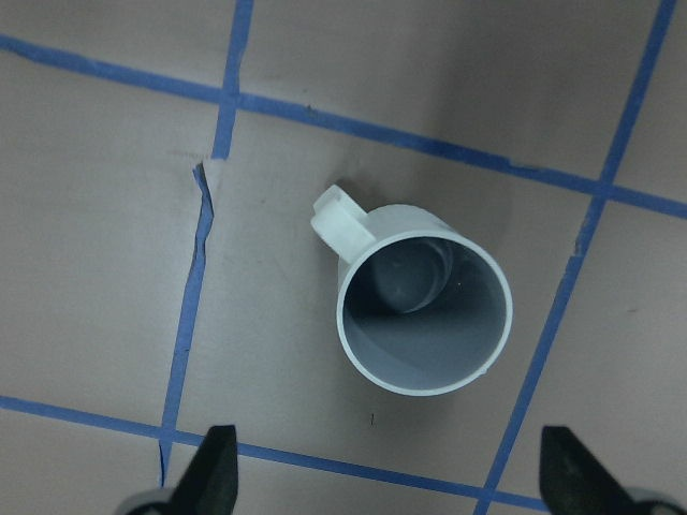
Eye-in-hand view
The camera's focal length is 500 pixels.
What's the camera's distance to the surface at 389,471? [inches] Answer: 14.6 in
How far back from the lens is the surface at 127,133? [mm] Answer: 300 mm
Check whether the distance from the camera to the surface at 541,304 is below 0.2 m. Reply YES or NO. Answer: NO
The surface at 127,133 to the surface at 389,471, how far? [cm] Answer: 29.4 cm
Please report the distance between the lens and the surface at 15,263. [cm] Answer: 31.8 cm
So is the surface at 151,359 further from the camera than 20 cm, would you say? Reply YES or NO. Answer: YES
